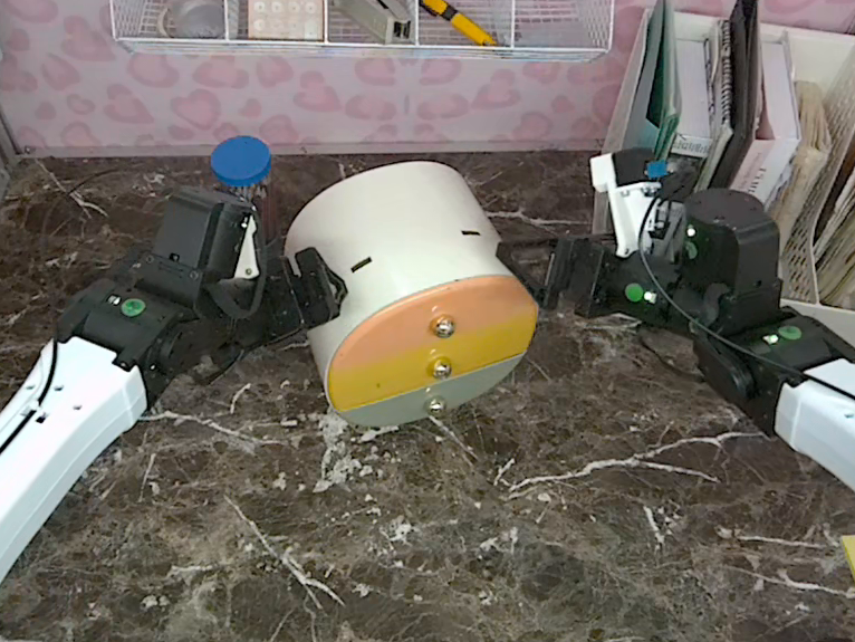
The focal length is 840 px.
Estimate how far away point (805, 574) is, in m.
0.85
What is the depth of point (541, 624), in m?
0.82
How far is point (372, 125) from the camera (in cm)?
124.7
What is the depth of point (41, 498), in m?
0.48
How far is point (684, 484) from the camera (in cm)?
91.1
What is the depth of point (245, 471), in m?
0.92
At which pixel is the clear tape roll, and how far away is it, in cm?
(203, 18), 99.8 cm
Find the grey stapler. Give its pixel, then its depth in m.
(368, 5), 1.022 m
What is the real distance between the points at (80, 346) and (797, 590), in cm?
74.3
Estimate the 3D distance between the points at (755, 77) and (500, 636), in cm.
61.8
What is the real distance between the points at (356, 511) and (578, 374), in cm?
31.1
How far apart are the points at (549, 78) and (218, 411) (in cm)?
64.0
